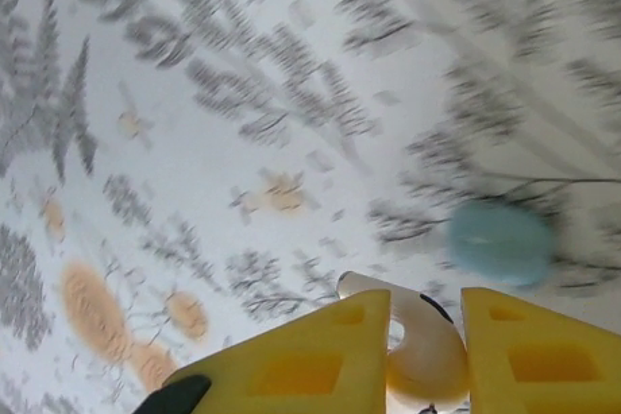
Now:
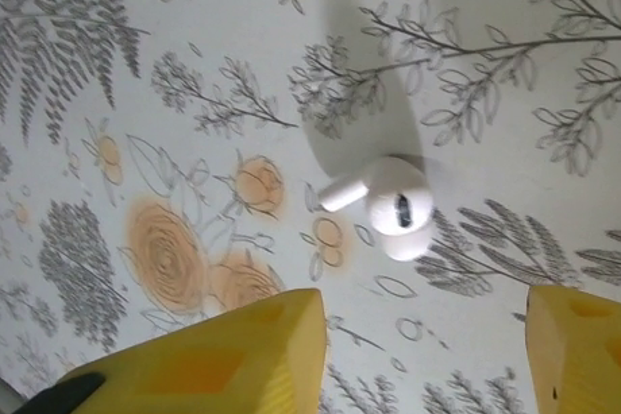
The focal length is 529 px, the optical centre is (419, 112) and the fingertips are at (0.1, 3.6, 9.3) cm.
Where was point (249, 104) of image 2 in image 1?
[189, 256]
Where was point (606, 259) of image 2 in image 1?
out of view
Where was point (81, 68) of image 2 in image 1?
[35, 134]
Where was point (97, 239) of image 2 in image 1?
[33, 268]
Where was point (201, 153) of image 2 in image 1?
[141, 264]
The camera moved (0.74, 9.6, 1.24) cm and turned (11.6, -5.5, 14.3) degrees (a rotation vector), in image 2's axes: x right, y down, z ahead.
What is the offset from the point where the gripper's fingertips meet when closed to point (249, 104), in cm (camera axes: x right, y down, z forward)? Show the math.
In image 1: (189, 256)
Lens distortion: small
Without the rotation = (189, 256) rotated by (-11.6, 5.5, -14.3) degrees = (287, 422)
Shift in y = 422 - 104 = 318 px
Pixels from centre = 422 - 112 = 310 px
Depth = (focal length · move down - pixels from centre · move ahead) / shift = (529 · 9.6 - 310 · 1.24) / 318 = (5078.4 - 384.4) / 318 = 4694 / 318 = 14.8 cm
Right of the camera = (x - centre x) · depth / focal length = (249 - 419) · 14.8 / 529 = -4.8 cm
Down from the camera = (y - centre y) · depth / focal length = (104 - 112) · 14.8 / 529 = -0.2 cm
From the fingertips = (right, down, depth) - fingertips = (-4.8, -0.2, 14.8) - (0.1, 3.6, 9.3) = (-4.9, -3.8, 5.5) cm
Would closing now pinch that exact spot? no
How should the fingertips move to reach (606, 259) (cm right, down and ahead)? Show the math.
In image 1: out of view, so can't triangulate
Depth ≈ 10.4 cm
Right of the camera = (x - centre x) · depth / focal length = (606 - 419) · 10.4 / 529 = 3.7 cm
Down from the camera = (y - centre y) · depth / focal length = (259 - 112) · 10.4 / 529 = 2.9 cm
From the fingertips = (right, down, depth) - fingertips = (3.7, 2.9, 10.4) - (0.1, 3.6, 9.3) = (3.6, -0.7, 1.1) cm
Would closing now pinch that exact spot? maybe
